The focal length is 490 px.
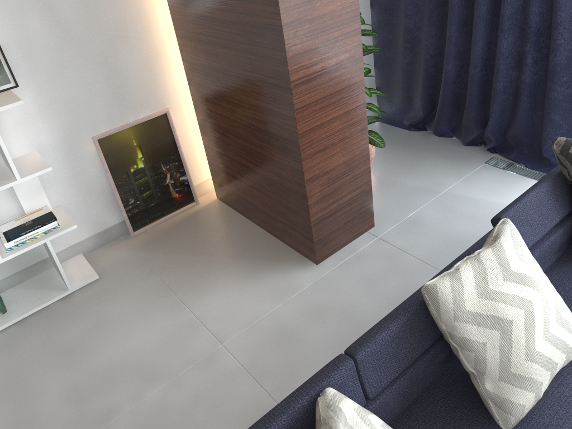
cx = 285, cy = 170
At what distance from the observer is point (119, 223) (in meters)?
3.14

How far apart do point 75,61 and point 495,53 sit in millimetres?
2557

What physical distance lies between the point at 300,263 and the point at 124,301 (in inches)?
37.8

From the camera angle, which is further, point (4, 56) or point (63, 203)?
point (63, 203)

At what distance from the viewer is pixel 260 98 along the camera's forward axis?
2412 millimetres

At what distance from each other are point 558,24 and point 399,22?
3.79 feet

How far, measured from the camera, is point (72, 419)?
205 centimetres

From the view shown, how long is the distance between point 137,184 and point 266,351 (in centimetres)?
142

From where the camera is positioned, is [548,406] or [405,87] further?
[405,87]

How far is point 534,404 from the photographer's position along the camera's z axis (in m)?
1.44

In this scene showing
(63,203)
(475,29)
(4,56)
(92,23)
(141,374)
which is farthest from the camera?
(475,29)

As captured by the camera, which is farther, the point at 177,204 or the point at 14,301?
the point at 177,204

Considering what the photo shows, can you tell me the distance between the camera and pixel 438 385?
1606 millimetres

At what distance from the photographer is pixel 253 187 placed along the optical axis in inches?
114

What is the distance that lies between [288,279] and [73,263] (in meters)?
1.33

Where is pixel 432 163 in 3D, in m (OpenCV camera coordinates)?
(1.01, -0.05, 3.41)

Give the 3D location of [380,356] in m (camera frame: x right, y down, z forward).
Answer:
(0.27, 0.54, 1.44)

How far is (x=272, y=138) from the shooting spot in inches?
97.8

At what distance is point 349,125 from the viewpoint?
8.15 ft

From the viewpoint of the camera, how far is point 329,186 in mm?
2530

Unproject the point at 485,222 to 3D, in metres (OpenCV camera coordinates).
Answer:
(1.12, 0.29, 2.78)

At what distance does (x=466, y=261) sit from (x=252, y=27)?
4.43 ft

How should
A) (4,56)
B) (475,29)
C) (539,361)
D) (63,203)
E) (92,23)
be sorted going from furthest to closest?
(475,29) > (63,203) > (92,23) > (4,56) > (539,361)
